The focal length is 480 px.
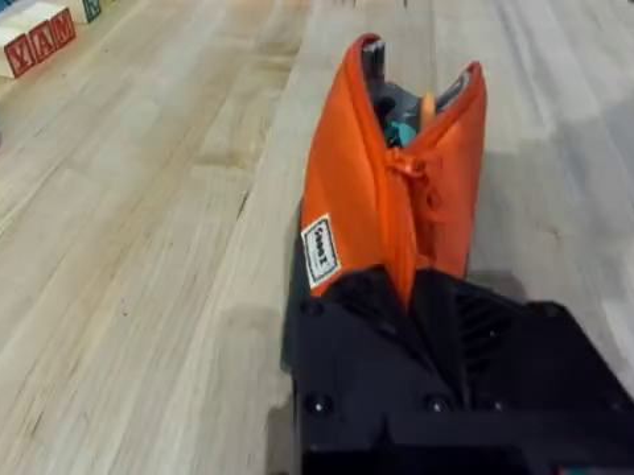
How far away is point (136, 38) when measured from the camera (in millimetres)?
468

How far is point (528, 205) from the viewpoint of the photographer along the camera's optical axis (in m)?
0.352

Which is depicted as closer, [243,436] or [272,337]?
[243,436]

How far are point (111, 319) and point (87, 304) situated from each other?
0.059 feet

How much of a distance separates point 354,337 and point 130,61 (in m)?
0.404

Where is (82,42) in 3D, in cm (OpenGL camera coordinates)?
(-22.8, 18.9, -45.5)

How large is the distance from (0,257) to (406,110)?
0.880 ft

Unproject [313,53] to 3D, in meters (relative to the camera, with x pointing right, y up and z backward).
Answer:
(-0.004, 0.183, -0.481)

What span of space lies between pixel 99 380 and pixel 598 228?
1.076 ft

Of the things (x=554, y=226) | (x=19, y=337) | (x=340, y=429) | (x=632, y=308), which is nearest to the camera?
(x=340, y=429)

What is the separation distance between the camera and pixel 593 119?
441 millimetres

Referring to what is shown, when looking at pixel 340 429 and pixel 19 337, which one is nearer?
pixel 340 429

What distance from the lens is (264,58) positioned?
0.463m

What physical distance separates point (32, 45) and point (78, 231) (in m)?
0.227

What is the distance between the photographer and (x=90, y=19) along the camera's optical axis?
483 mm

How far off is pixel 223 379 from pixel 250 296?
0.172 ft

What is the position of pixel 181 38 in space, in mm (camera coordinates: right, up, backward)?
(-136, 199, -476)

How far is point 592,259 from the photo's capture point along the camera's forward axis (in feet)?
1.052

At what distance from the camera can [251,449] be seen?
0.214 m

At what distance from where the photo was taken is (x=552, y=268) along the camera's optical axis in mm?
312

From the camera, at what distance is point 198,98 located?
15.98 inches

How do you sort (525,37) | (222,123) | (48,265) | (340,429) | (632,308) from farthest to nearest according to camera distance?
(525,37), (222,123), (632,308), (48,265), (340,429)

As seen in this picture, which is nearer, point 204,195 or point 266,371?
point 266,371
